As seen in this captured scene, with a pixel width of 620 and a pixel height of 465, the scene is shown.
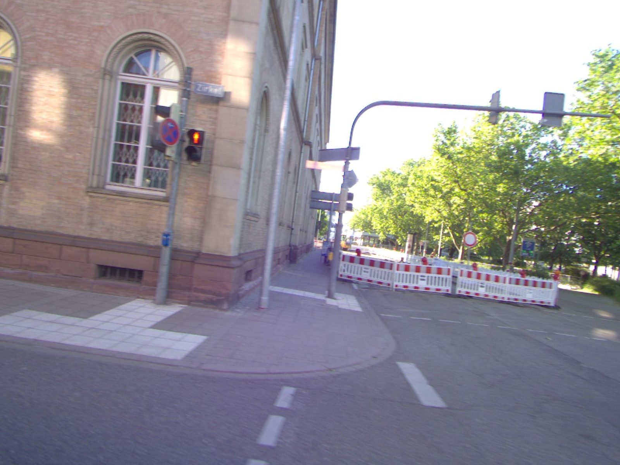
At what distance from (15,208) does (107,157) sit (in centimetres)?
182

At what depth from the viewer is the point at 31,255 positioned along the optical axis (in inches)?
275

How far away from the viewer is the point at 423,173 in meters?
48.0

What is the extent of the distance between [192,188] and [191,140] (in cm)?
87

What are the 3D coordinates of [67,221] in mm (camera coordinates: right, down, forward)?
(-4358, -195, 7063)

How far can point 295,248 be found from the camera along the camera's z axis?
63.1ft

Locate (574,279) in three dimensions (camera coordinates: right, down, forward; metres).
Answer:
(24.69, 4.27, 34.66)

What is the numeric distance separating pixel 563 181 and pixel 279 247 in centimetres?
2242

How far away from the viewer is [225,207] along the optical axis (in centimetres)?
686

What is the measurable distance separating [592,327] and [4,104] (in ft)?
50.2

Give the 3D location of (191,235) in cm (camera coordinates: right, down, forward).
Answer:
(-213, 6, 699)

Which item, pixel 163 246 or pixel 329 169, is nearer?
pixel 163 246

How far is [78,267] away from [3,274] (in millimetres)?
1288

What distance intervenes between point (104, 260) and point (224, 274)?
7.12 feet

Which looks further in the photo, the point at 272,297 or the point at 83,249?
the point at 272,297

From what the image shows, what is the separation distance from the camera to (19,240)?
6988 millimetres

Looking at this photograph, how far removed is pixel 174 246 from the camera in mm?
6983

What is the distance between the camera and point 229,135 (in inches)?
271

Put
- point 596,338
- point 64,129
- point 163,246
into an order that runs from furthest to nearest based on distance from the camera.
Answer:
point 596,338
point 64,129
point 163,246

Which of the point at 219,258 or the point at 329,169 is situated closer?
the point at 219,258

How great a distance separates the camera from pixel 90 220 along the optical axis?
705 cm

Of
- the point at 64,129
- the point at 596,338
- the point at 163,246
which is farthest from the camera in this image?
the point at 596,338

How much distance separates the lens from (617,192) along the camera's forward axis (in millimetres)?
26712
